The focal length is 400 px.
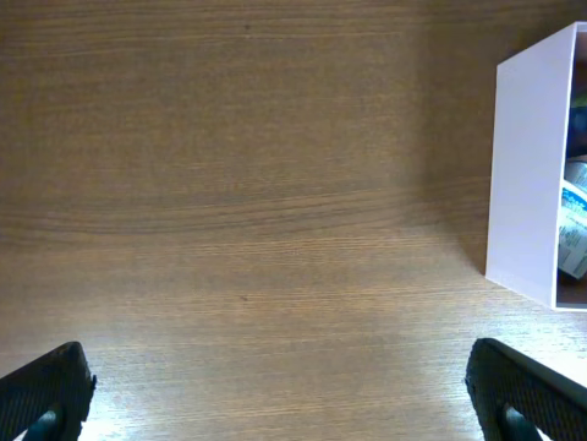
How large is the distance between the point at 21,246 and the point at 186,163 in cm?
17.5

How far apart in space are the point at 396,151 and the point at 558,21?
0.178m

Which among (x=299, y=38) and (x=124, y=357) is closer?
(x=299, y=38)

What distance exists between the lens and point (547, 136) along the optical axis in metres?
0.280

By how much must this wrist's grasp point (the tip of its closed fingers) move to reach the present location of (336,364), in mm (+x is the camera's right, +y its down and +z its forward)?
(43, 101, 277)

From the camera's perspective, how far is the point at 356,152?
1.168 feet

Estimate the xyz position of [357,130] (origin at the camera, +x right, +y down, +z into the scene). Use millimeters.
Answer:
(57, -80, 354)

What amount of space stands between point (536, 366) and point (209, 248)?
311mm

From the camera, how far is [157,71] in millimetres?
350

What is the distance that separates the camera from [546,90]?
0.924 feet

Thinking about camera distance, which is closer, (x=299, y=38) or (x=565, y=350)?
(x=299, y=38)

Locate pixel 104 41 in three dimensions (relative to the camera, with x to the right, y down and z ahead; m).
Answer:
(-0.168, -0.159, 0.347)

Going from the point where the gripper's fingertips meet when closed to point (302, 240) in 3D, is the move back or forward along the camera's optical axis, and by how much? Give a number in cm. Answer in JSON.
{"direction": "forward", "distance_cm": 26.7}

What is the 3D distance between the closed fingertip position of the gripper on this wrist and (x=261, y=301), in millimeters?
276

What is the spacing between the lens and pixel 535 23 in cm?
34.7

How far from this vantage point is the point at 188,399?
1.227 ft

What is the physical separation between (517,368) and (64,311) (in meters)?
0.393

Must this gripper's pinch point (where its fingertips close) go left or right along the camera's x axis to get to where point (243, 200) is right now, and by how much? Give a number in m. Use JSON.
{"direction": "left", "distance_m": 0.042}

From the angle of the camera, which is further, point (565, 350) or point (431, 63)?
point (565, 350)

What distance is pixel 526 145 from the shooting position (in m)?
0.305

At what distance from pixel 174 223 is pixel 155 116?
0.097 m

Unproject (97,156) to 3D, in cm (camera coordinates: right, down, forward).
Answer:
(-17.9, -5.8, 35.5)

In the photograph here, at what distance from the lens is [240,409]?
1.231 ft

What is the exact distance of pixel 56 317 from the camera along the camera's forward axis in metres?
0.367

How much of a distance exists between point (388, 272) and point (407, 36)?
210mm
